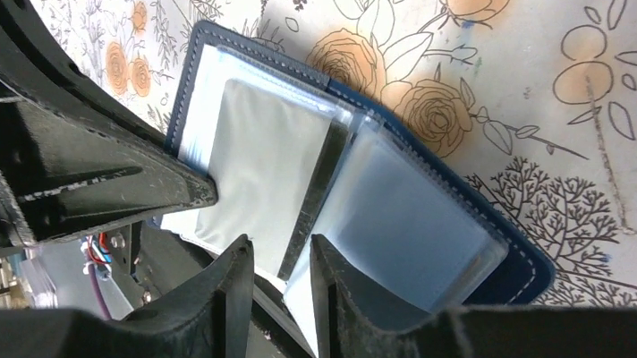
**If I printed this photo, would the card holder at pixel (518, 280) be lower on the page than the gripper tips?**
Yes.

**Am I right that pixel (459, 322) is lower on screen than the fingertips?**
Yes.

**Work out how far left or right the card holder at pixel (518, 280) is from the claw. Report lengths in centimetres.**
Right: 7.2 cm.

